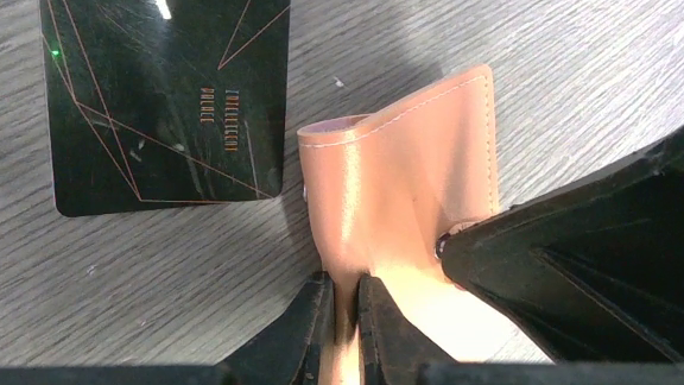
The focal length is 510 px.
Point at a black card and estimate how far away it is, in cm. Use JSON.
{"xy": [164, 6], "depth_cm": 10.8}
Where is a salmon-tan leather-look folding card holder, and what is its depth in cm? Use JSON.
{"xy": [398, 162], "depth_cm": 13.6}
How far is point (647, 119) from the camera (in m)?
0.27
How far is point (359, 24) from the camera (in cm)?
14.0
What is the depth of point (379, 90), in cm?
15.0
